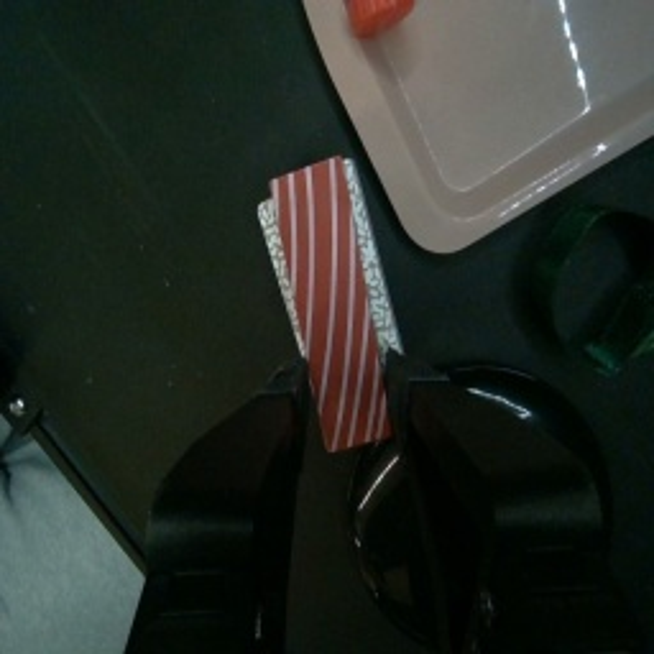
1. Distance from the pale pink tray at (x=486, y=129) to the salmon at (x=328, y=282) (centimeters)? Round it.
roughly 7cm
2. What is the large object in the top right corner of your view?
A pale pink tray
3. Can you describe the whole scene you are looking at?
I see a toy-like piece of sushi, with a red and white striped topping over white speckled rice, between my black gripper fingers. A pale pink tray with part of an orange-red item sits at the top right, with a curled dark green strip below it and a shiny black round object near the bottom. Everything is on a dark table, with a grey area beyond its edge at the lower left.
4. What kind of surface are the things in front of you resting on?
They are resting on a dark, nearly black tabletop.
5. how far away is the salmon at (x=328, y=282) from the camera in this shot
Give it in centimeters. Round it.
roughly 14cm
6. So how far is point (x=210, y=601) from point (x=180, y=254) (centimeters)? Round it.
roughly 14cm
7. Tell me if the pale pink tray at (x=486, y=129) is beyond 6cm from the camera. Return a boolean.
true
